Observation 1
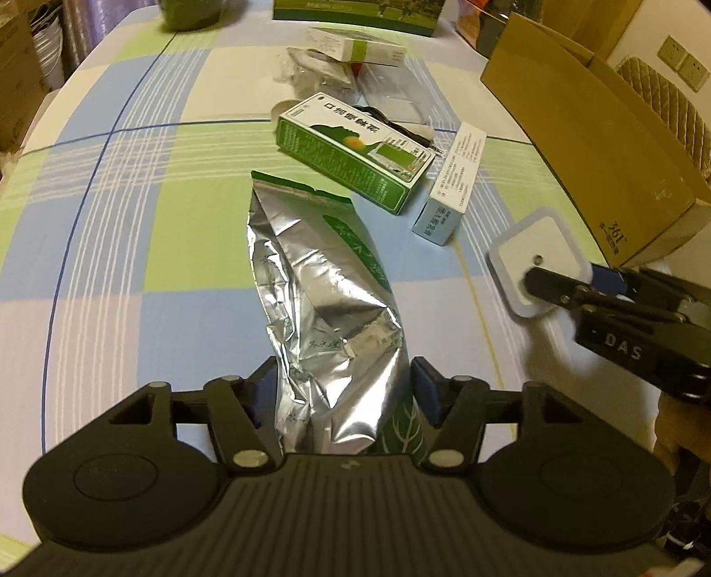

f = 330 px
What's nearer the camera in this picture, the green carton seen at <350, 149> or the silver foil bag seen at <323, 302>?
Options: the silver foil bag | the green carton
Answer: the silver foil bag
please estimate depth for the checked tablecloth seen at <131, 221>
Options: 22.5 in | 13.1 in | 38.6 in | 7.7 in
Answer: 7.7 in
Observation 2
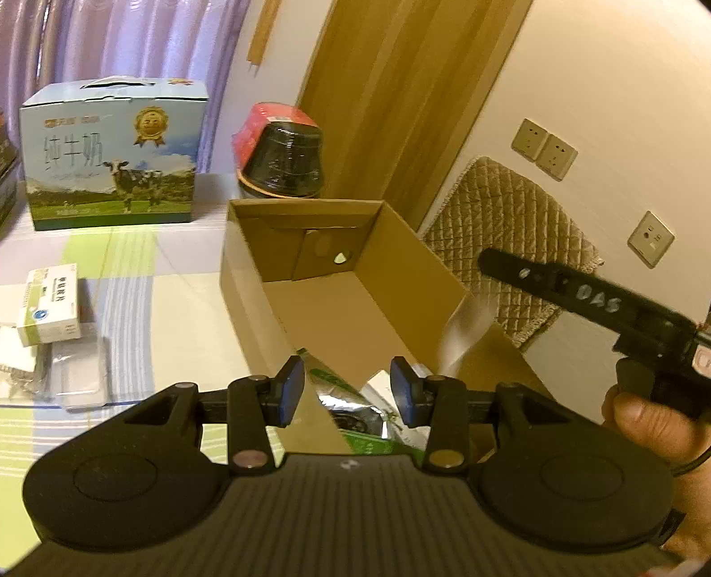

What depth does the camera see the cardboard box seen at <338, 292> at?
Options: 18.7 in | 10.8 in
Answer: 18.7 in
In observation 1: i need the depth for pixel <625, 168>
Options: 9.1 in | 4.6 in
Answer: 9.1 in
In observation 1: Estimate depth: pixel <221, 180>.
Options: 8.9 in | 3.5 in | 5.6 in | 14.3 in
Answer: 8.9 in
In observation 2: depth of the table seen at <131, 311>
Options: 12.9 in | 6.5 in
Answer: 12.9 in
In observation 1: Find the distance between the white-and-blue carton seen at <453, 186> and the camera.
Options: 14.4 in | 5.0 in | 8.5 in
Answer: 8.5 in
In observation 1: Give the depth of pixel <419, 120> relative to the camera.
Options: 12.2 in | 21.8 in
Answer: 12.2 in
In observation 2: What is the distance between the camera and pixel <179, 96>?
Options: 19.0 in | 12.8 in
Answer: 12.8 in
